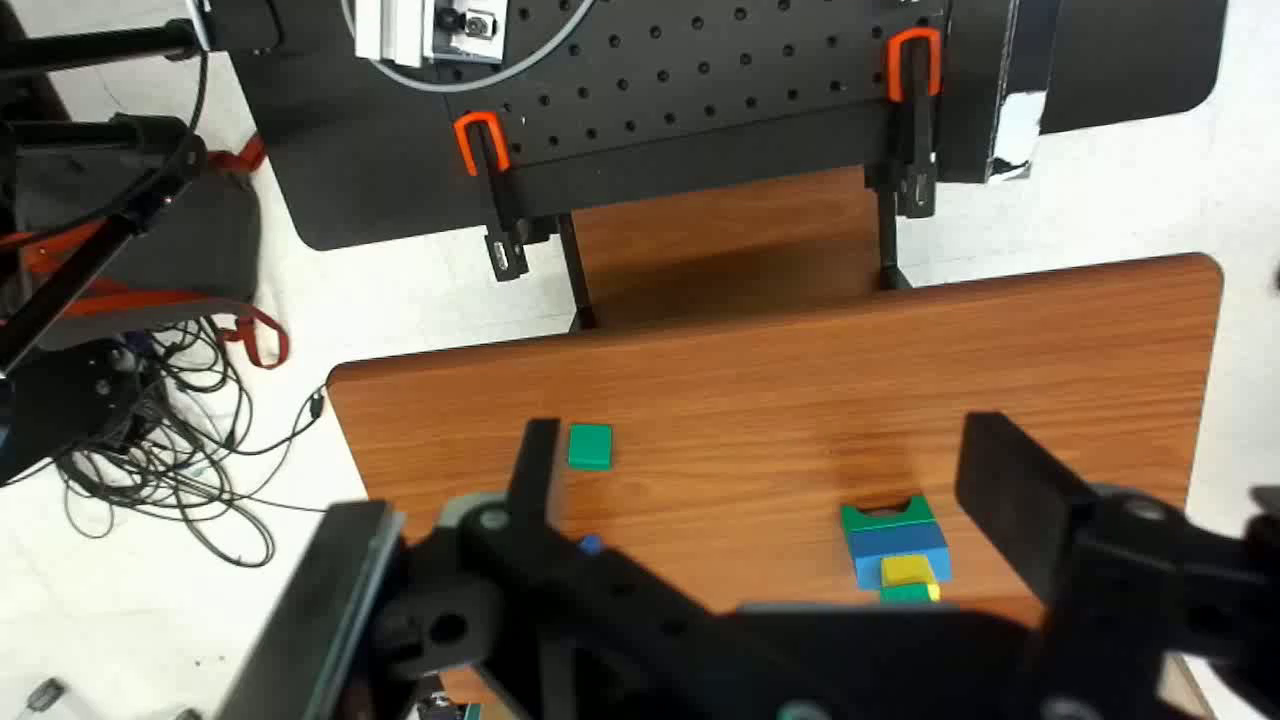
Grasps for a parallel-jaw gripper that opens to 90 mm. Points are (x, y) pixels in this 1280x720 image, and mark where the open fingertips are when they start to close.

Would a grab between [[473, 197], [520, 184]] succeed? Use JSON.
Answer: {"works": true}

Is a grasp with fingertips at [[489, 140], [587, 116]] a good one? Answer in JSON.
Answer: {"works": false, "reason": "finger_hits_object"}

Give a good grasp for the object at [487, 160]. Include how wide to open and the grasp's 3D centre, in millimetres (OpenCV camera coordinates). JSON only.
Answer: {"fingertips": [[473, 198], [523, 186]], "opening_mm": 37, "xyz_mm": [-95, -113, 492]}

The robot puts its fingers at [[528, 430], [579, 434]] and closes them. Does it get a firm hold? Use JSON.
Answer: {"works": false, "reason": "finger_hits_object"}

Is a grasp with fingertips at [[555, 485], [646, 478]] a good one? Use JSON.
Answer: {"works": false, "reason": "misses"}

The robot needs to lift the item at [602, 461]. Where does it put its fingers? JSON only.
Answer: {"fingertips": [[565, 447], [628, 448]]}

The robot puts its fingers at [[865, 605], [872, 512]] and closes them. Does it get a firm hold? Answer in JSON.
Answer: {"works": true}

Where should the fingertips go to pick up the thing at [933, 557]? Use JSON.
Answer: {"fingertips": [[840, 570], [959, 552]]}

